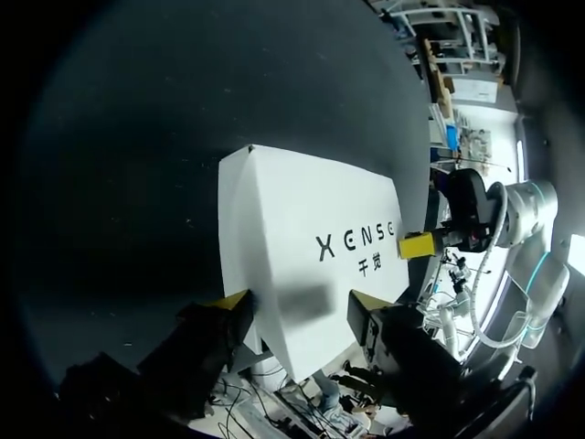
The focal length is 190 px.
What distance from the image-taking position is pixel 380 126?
26.4cm

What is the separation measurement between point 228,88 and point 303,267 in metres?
0.135

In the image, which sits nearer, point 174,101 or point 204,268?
point 174,101

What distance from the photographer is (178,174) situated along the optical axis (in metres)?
0.101

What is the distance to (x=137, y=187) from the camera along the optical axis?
84 millimetres

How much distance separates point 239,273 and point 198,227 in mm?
42

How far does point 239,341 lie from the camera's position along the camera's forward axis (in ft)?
0.294

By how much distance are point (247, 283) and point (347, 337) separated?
8.8cm

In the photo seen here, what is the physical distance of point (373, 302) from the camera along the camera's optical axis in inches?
3.45

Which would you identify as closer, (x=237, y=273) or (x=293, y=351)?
(x=293, y=351)

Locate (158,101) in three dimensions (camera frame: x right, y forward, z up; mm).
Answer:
(-90, 77, 79)

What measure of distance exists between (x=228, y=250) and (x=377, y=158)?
0.254m

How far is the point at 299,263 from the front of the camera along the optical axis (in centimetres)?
10.3

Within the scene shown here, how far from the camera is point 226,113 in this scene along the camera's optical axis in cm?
11.3

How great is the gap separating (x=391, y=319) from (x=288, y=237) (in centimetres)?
6.4

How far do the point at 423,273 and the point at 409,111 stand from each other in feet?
3.247

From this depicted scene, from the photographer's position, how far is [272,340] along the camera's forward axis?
3.91 inches

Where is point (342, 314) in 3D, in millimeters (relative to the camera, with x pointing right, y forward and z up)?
(30, 126, -63)

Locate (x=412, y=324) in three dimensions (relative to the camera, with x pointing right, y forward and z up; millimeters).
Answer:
(45, 61, -40)

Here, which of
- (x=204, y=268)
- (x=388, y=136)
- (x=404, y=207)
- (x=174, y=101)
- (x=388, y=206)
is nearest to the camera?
(x=174, y=101)

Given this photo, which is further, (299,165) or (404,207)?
(404,207)

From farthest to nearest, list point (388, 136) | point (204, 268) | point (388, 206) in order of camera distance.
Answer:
point (388, 136)
point (388, 206)
point (204, 268)

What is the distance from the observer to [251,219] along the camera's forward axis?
0.314 ft
